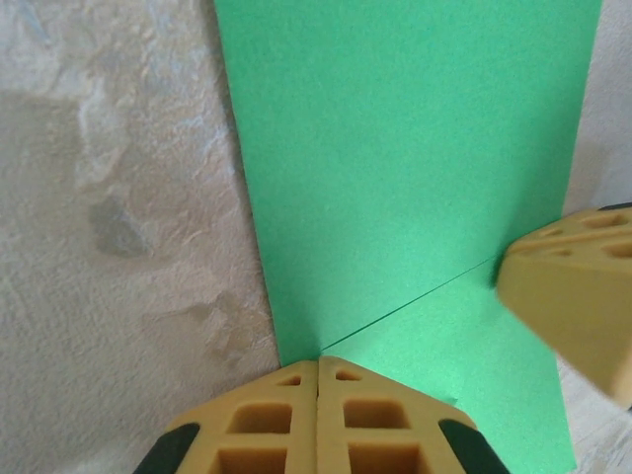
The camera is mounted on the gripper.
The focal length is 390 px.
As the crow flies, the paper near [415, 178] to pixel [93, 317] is 7.0 cm.
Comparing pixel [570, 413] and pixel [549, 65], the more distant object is pixel [570, 413].
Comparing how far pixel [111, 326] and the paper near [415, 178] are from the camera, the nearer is pixel [111, 326].
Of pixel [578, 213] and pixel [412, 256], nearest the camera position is pixel [412, 256].
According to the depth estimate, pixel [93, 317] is 6.4 cm from the camera.
